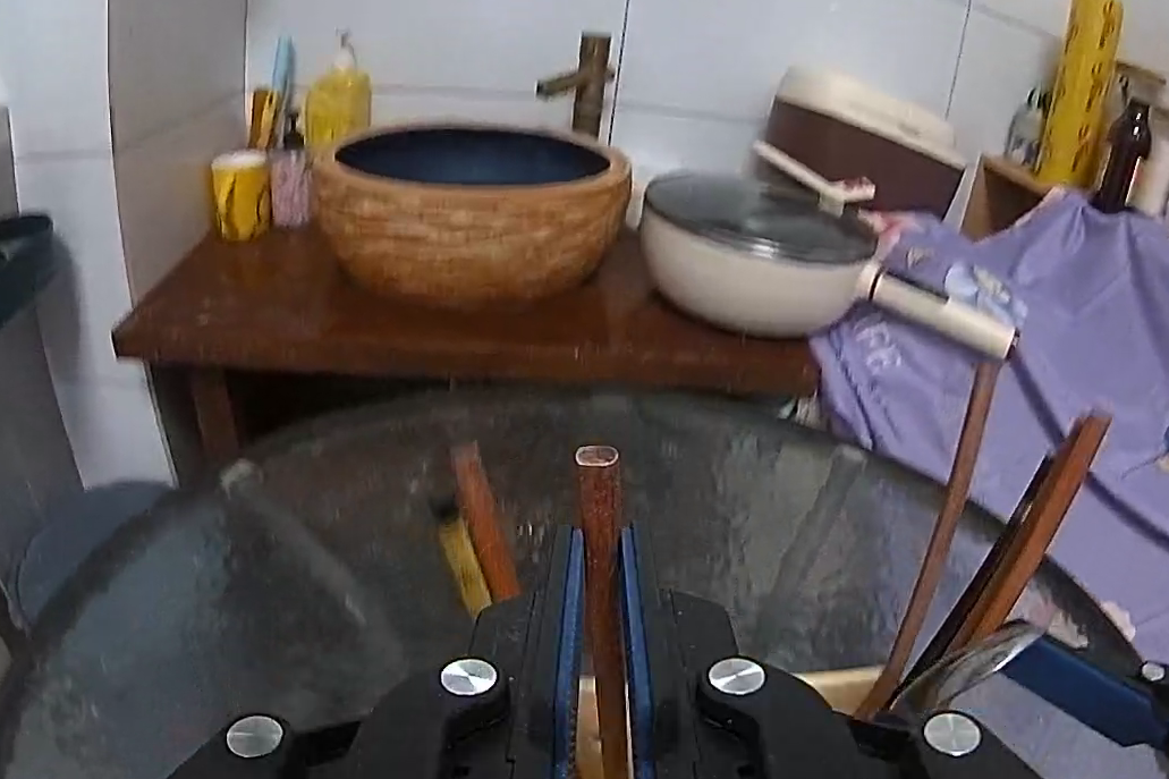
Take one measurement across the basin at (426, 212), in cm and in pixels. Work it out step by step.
True size ~ 34.3 cm
Edges: (315, 215), (624, 215)
Size in pixels = 624 - 315 = 309 px
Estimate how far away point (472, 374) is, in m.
0.687
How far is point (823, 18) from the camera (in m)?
0.989
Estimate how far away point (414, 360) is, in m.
0.678
